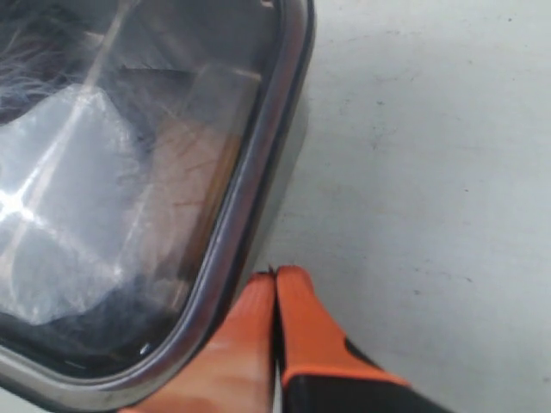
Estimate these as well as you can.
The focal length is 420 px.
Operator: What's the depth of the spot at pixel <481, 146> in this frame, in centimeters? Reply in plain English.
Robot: The distance from the camera to the spot at pixel <481, 146> is 17.4 cm.
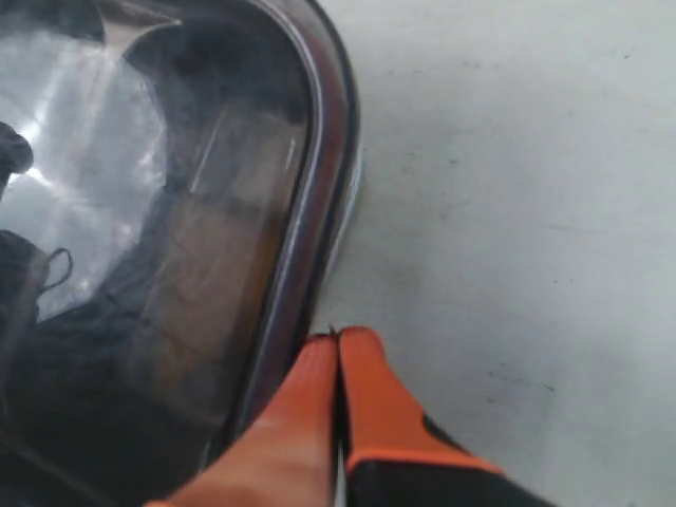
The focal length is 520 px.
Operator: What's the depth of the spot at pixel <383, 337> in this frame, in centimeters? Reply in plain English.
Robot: The distance from the camera to the spot at pixel <383, 337> is 18.5 cm.
